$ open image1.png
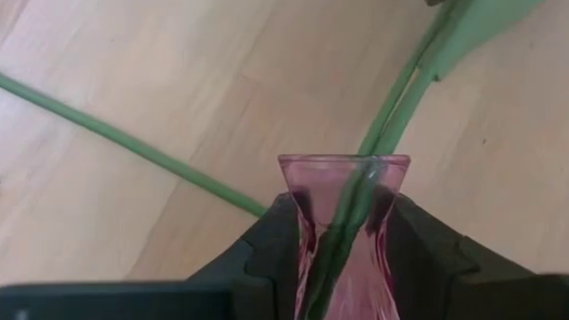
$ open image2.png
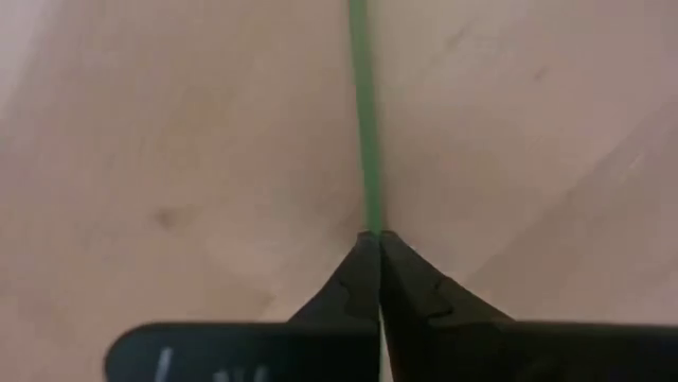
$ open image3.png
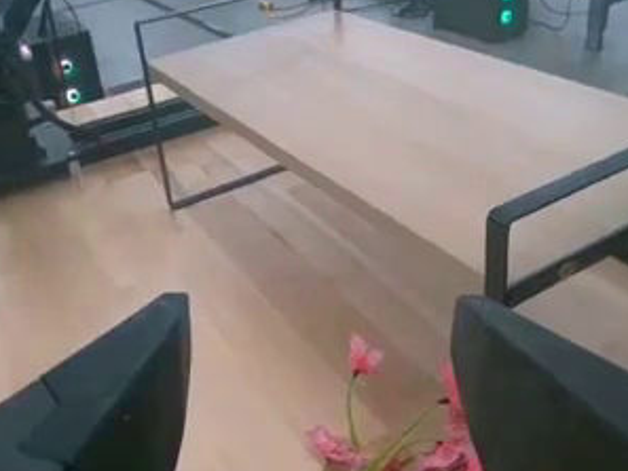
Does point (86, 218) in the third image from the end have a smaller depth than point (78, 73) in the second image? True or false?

False.

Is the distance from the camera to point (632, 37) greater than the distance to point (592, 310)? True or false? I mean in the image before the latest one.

False.

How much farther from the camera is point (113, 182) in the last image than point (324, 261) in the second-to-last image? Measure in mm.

600

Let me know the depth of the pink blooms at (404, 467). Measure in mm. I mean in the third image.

361

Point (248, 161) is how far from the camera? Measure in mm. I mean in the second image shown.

99

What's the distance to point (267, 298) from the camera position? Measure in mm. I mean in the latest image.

529

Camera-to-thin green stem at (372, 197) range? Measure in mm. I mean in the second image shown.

103

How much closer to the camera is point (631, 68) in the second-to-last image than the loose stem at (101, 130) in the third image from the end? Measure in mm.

44

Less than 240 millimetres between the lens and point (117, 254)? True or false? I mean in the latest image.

False.

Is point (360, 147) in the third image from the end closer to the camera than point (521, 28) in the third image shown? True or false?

True.

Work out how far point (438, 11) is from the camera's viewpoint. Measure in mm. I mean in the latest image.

3656

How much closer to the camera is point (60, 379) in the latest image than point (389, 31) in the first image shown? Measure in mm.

60

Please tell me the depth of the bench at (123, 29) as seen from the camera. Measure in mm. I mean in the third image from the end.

139

